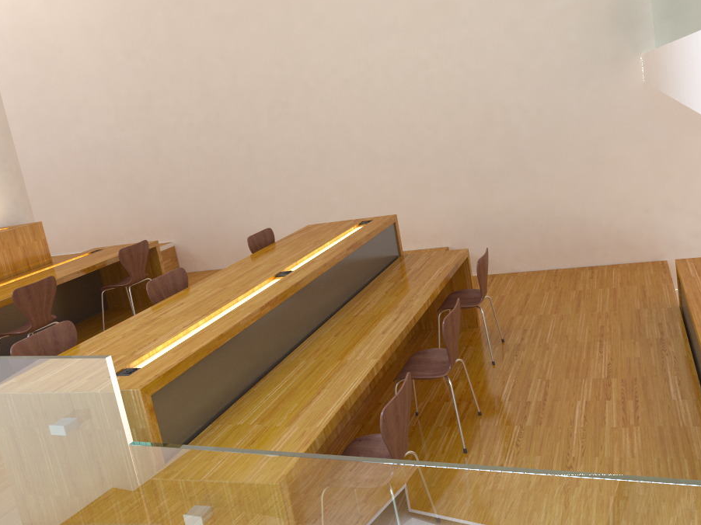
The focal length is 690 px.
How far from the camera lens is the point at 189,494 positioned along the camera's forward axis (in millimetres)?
2305

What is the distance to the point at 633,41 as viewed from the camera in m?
5.70

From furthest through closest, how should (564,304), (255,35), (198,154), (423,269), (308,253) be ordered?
(198,154) > (255,35) > (564,304) > (423,269) > (308,253)

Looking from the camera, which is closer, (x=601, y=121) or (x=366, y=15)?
(x=601, y=121)

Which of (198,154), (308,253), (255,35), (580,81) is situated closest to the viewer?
(308,253)

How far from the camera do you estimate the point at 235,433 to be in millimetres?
2685

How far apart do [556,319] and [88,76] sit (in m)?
5.72

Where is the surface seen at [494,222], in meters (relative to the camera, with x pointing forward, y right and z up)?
(6.49, 1.36, 0.38)

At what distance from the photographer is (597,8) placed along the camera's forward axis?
5.73m

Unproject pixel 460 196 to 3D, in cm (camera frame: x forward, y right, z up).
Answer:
(654, 104, 62)

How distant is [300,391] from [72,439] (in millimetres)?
938

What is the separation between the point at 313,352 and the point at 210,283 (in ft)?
2.94

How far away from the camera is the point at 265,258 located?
449 cm

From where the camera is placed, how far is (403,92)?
6.47m

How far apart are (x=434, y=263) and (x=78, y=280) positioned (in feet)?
11.4

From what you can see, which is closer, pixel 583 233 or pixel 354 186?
pixel 583 233

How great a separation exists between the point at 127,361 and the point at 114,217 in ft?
18.5

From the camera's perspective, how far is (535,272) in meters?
6.43

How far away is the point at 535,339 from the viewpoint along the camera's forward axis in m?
4.76

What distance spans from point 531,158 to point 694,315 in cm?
276

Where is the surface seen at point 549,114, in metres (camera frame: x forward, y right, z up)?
(6.08, 1.75, 1.31)

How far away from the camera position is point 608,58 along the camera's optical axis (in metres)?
5.80

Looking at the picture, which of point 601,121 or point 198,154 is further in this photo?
point 198,154
